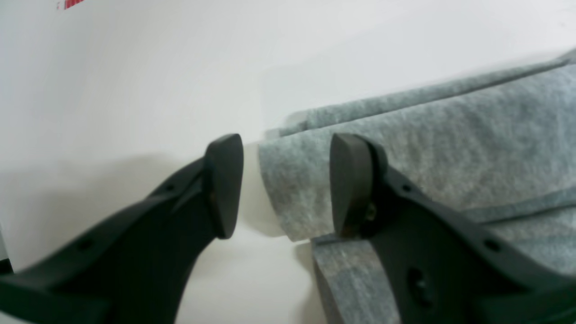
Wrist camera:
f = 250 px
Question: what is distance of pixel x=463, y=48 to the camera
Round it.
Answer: About 0.15 metres

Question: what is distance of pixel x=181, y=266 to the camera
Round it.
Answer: About 0.08 metres

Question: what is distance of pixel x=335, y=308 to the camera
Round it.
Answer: About 0.16 metres

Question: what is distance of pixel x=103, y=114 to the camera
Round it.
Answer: About 0.20 metres

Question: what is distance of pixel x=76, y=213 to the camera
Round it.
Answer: About 0.21 metres

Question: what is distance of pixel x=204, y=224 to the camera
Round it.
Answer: About 0.09 metres

